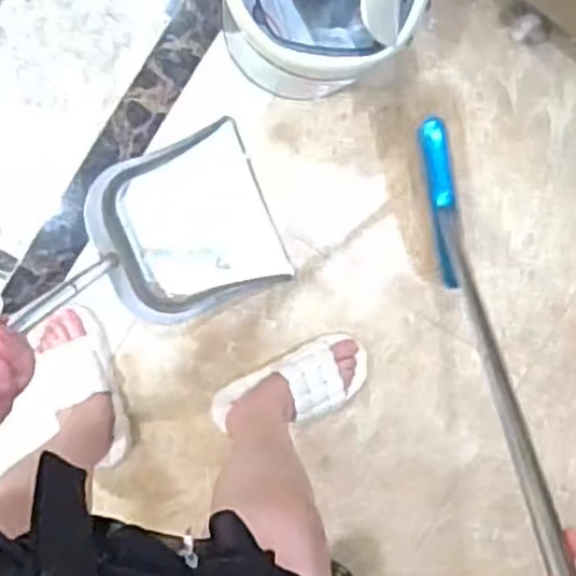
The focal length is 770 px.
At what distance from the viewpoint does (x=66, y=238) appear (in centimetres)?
120.9

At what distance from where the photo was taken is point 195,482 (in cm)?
129.3

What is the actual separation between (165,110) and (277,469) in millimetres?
595

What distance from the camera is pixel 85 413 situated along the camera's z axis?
1154 mm

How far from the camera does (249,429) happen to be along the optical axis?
1.122m

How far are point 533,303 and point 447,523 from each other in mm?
407

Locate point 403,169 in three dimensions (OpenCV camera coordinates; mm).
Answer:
(184, -189, 1213)

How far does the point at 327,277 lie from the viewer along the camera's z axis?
1242 mm

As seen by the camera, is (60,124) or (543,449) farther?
(543,449)

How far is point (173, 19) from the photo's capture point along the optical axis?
3.849ft

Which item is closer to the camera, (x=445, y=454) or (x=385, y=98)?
(x=385, y=98)

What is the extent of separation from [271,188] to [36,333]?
0.408 metres

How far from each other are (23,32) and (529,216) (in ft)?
2.761

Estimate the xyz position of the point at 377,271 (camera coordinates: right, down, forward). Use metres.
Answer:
(0.146, -0.026, 1.248)

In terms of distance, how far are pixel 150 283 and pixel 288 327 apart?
0.228 meters

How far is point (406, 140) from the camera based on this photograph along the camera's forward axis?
120.1 centimetres

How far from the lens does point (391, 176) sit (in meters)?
1.217

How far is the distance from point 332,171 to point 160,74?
0.987 ft

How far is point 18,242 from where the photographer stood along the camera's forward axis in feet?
3.937

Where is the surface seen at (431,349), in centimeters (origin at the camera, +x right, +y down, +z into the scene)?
(23.9, 10.2, 127.6)
